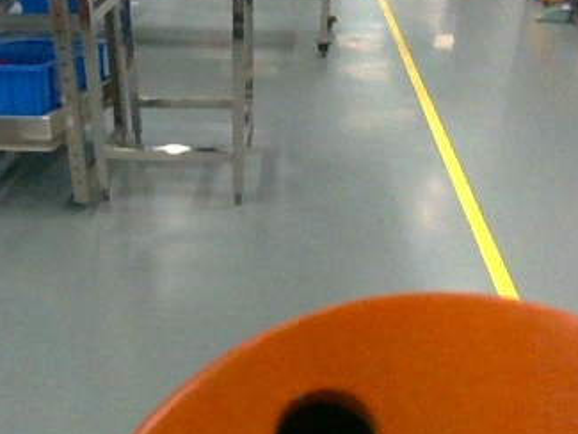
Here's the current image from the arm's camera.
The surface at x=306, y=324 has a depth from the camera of eighty-eight millimetres.
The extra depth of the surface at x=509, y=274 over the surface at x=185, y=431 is two thousand eighty millimetres.
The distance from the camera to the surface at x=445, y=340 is eighty-one millimetres.
